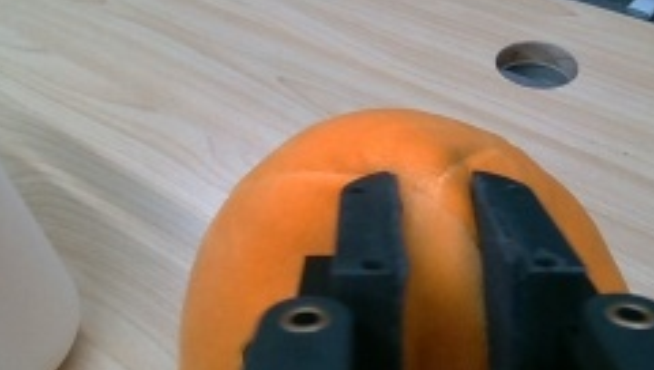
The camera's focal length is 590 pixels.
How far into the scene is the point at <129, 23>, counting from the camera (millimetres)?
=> Roughly 426 millimetres from the viewpoint.
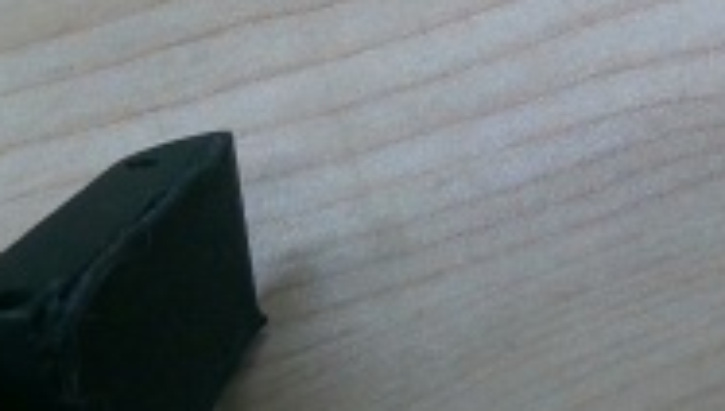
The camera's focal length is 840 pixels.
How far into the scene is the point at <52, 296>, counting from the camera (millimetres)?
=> Roughly 66 millimetres from the viewpoint.
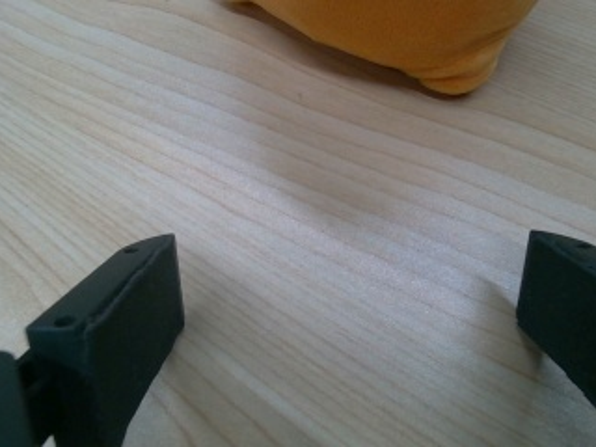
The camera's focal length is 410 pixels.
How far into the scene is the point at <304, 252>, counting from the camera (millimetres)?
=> Roughly 111 millimetres from the viewpoint.
